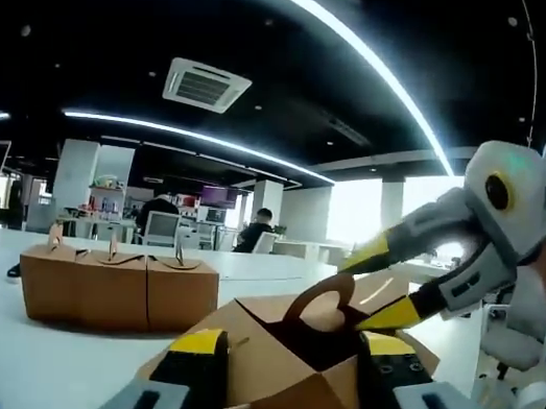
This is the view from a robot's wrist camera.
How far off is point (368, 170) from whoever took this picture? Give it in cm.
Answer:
481.4 cm
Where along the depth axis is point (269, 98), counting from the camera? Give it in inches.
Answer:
116.3 in
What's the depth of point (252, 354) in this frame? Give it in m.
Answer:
0.094 m
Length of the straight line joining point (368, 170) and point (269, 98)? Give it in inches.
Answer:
118.8 in
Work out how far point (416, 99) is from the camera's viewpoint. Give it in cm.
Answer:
212.2 cm
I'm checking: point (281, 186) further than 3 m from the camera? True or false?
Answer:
True
